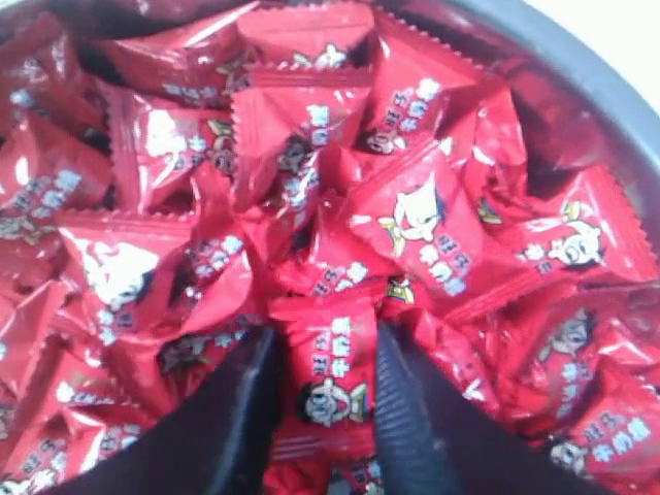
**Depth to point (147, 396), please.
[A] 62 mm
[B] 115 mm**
B

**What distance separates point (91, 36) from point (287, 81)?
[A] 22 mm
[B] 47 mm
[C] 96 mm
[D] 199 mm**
B

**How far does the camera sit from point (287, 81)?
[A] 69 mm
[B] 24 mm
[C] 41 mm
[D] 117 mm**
D

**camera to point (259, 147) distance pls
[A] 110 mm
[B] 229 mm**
A

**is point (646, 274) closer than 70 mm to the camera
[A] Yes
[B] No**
B

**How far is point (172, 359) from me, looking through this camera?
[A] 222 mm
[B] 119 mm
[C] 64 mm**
B

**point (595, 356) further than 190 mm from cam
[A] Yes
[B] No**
B

